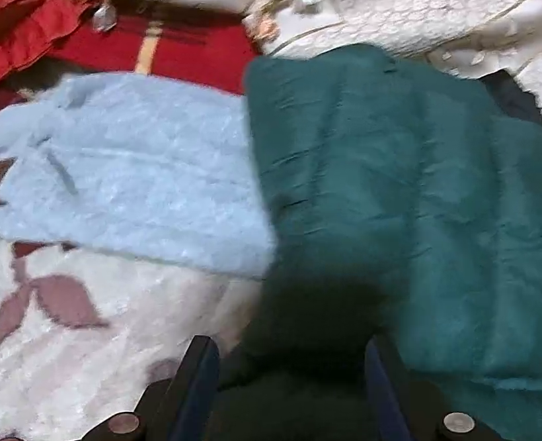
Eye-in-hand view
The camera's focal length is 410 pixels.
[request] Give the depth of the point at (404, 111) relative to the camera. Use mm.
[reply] 219 mm
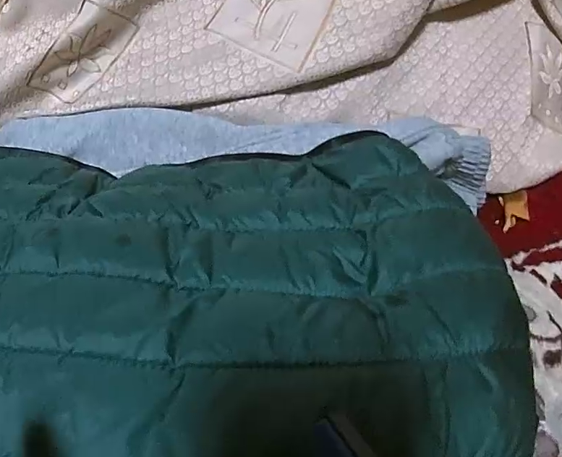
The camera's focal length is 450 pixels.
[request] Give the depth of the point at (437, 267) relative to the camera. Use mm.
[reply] 204 mm
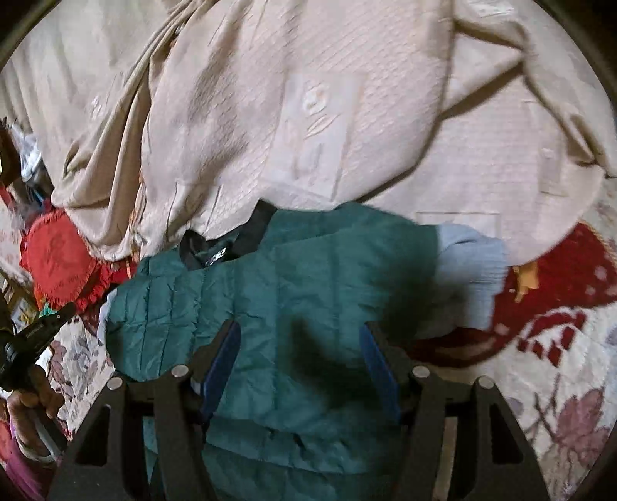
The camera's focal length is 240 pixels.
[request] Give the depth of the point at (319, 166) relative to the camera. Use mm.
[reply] 270 mm
